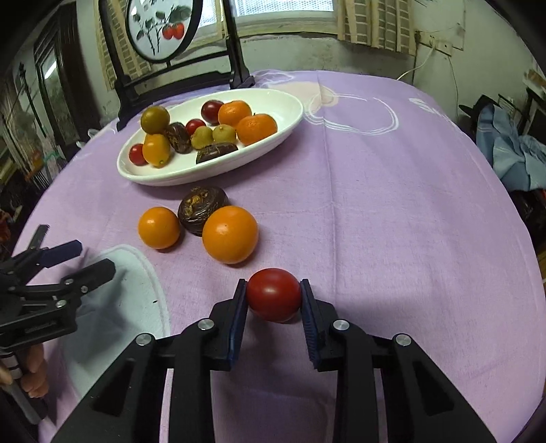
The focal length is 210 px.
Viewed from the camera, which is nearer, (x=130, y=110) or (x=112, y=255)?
(x=112, y=255)

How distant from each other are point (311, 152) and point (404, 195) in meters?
0.10

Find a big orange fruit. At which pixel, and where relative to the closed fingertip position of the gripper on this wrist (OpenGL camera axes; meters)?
[230,234], offset (-0.028, 0.035, 0.003)

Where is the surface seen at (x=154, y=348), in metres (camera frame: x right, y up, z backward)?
(-0.045, -0.044, -0.061)

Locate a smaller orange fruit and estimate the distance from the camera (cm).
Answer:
(159, 227), 14.2 cm

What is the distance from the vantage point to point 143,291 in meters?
0.14

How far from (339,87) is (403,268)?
367 mm

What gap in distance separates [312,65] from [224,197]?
989mm

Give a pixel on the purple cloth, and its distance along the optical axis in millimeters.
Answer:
(392, 222), 145 millimeters

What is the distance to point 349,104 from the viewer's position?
27.1cm

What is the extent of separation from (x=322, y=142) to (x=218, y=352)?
0.22 metres

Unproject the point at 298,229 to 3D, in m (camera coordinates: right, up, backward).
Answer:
(0.018, 0.002, -0.156)

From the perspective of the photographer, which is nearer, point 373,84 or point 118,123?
point 373,84

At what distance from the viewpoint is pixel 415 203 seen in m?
0.15

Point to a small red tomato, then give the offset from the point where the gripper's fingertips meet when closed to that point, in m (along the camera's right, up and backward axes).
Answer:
(274, 299), offset (-0.001, 0.003, 0.028)

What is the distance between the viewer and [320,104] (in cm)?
27.0

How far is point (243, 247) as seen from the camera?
12.9 centimetres

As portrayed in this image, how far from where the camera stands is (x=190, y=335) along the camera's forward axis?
6.9 cm

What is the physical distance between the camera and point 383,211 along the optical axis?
152mm

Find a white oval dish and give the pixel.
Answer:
(290, 118)

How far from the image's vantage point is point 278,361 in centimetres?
10.4

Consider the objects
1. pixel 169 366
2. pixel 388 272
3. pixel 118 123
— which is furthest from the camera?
pixel 118 123

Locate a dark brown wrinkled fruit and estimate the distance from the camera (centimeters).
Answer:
(201,209), 15.1 centimeters
